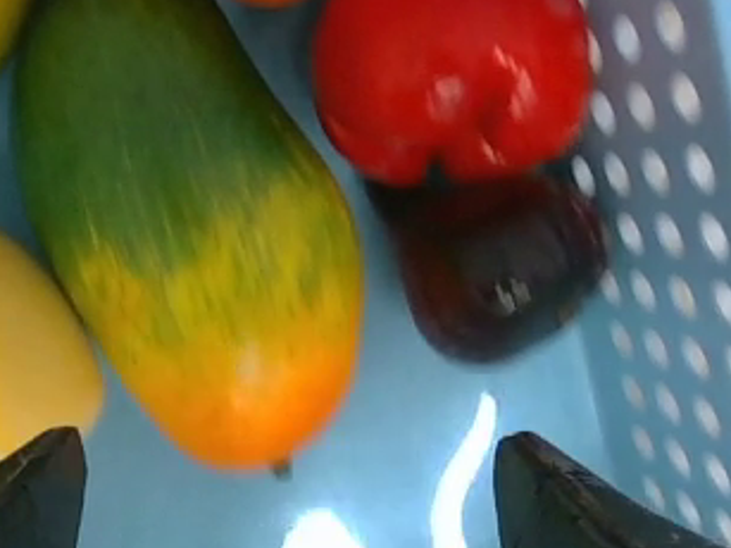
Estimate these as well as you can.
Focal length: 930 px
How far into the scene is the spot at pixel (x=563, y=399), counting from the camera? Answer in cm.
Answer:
26.8 cm
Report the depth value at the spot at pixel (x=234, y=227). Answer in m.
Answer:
0.191 m
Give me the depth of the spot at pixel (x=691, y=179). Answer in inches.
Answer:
7.8 in
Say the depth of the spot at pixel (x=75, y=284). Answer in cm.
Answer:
20.0 cm
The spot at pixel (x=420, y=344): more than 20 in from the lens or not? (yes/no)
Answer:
No
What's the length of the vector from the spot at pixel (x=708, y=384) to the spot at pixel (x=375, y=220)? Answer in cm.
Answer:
9.1 cm
